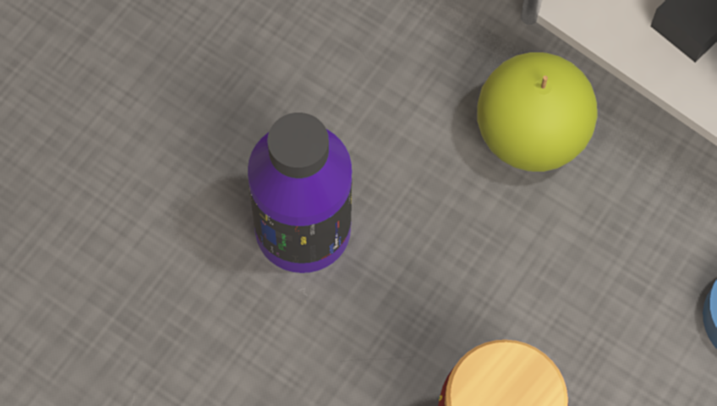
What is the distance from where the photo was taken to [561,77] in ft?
2.877

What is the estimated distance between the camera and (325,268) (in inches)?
35.27

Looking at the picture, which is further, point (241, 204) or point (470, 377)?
point (241, 204)

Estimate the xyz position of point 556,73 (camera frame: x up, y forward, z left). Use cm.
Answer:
(7.0, 87.8, -10.7)

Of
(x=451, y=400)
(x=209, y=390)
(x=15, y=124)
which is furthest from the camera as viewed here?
(x=15, y=124)

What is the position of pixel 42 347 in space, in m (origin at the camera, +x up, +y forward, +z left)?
(-0.077, 0.876, 0.170)

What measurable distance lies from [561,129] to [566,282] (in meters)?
0.086

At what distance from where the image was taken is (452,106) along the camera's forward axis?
93.6cm

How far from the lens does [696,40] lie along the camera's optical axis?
92.2 centimetres

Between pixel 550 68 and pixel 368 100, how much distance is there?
11.4 centimetres

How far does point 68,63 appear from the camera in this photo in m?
0.944

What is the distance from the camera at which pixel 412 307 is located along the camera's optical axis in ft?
2.911

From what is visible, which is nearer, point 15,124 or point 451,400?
point 451,400

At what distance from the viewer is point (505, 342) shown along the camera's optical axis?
781 mm

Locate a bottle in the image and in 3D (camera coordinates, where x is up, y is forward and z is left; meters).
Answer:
(301,194), at (0.004, 0.813, 0.028)

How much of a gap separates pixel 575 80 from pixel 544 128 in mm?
33

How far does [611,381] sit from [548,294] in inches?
2.29

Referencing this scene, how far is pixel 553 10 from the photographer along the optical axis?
952 millimetres
